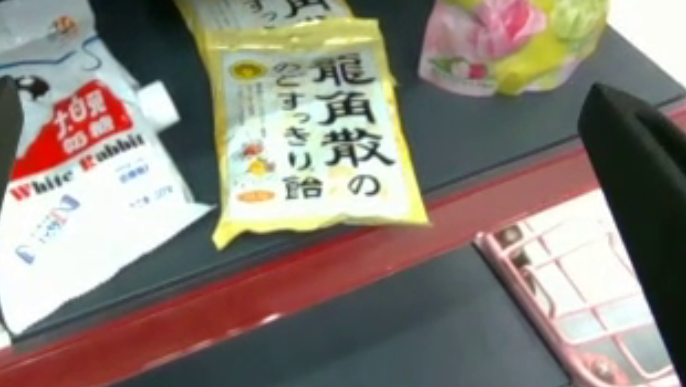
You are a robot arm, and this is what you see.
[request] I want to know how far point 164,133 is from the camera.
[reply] 486 mm.
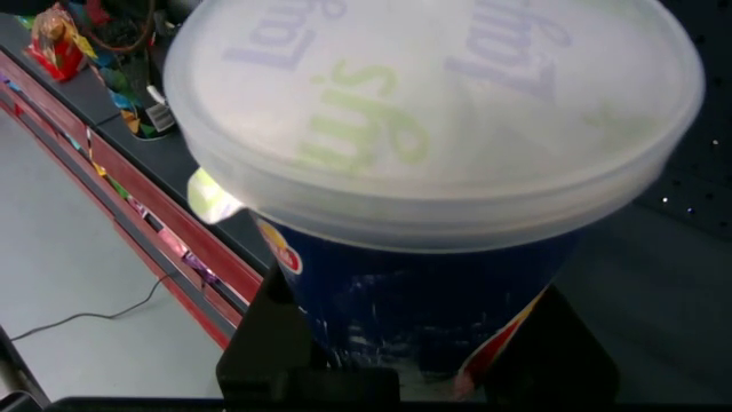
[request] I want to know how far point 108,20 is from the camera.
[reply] 373 mm.
